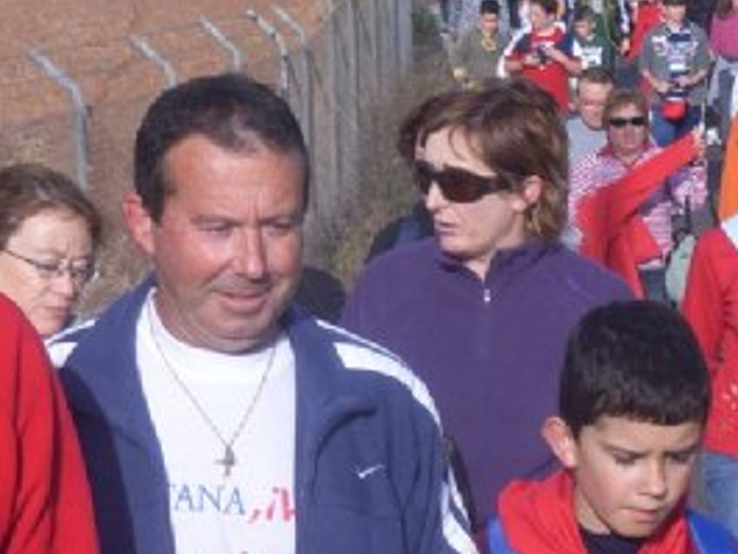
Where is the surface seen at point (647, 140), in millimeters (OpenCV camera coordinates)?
(1232, -605, 13457)

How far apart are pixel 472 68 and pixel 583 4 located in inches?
57.7

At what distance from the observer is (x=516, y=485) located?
18.5 feet

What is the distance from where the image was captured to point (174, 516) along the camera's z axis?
4598 millimetres

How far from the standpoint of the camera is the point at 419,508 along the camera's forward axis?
4.75m

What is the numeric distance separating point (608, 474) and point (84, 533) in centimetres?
140

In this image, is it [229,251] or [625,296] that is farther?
[625,296]

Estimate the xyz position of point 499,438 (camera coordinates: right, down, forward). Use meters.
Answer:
(0.28, 0.35, 6.53)

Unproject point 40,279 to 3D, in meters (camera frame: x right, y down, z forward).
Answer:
(-0.71, 0.01, 6.65)

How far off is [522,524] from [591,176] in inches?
296

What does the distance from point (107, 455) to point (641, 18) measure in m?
20.6

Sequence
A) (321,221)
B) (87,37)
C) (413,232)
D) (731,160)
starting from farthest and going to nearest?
(87,37), (321,221), (731,160), (413,232)

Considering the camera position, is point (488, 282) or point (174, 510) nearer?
point (174, 510)

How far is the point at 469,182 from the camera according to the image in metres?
6.83

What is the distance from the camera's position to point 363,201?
19787mm

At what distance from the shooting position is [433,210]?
6.85 meters

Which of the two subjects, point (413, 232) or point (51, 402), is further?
point (413, 232)

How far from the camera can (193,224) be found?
4.62 metres

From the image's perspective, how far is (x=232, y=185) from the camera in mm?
4596

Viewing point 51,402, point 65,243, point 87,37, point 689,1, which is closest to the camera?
point 51,402

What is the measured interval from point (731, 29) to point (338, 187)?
290 inches

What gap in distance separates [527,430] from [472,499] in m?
0.20

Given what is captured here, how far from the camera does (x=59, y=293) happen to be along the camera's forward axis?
667 cm
